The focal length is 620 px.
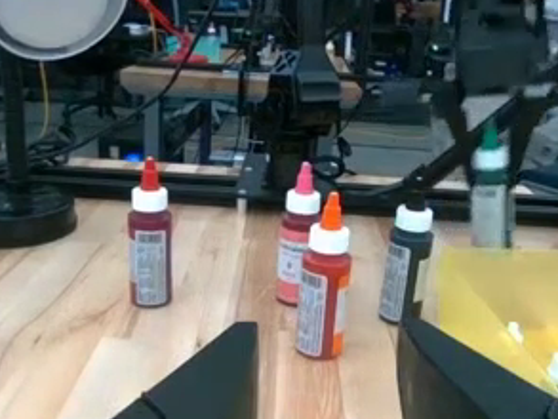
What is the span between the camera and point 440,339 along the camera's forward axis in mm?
95

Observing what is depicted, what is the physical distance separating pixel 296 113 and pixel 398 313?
0.951 feet

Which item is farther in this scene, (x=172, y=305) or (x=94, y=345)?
(x=172, y=305)

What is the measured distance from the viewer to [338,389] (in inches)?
16.11

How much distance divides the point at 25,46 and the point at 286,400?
373 mm

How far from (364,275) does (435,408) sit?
51.0 cm

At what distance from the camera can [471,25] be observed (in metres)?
0.486

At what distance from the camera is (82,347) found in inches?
17.28

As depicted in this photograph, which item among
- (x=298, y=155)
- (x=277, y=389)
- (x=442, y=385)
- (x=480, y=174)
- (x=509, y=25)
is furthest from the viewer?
(x=298, y=155)

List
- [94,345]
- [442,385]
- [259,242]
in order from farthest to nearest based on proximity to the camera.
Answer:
[259,242]
[94,345]
[442,385]

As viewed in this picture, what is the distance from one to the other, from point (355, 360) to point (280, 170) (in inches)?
13.60

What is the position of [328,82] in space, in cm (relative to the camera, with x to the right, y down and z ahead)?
(5.5, -14.1, 70.0)

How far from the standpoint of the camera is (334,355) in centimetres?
44.7

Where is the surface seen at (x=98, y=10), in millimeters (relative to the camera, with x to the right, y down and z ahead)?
(-158, -173, 546)

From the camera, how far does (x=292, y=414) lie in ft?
1.249

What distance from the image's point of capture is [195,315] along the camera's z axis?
0.494 metres

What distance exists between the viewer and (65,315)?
48.1 centimetres

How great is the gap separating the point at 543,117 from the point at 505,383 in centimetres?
48.0

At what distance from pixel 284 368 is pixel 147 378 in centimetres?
9.4

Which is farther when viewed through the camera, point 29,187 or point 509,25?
point 29,187

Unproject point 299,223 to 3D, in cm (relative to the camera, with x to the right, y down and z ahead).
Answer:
(1.7, 1.2, 49.8)

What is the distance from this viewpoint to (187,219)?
2.312ft

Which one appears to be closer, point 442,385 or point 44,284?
point 442,385
